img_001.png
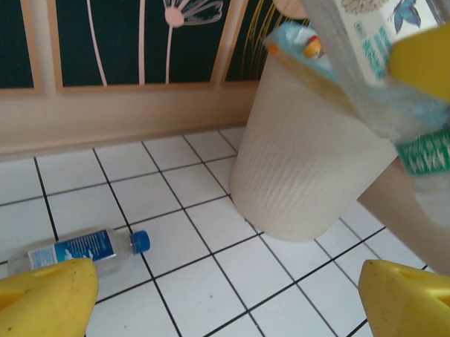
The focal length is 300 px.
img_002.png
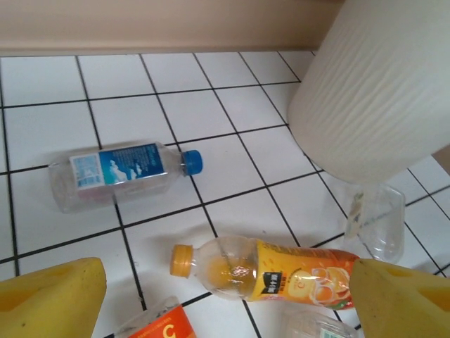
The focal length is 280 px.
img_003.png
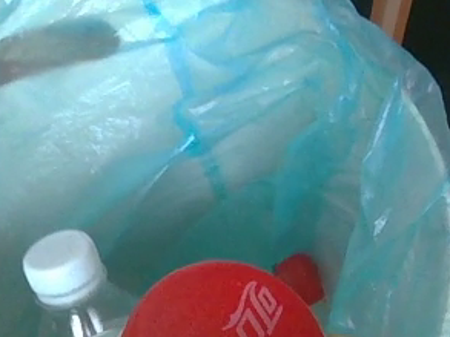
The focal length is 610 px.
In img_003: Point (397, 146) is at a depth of 0.23 m.
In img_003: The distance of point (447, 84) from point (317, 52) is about 0.21 m.
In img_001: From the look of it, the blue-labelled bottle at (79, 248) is 0.36 m from the camera.
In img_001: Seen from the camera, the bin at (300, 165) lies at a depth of 0.42 m.
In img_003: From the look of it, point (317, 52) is 0.25 m from the camera.
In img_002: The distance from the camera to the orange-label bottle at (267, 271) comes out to 0.26 m.
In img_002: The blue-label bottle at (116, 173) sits 0.29 m from the camera.
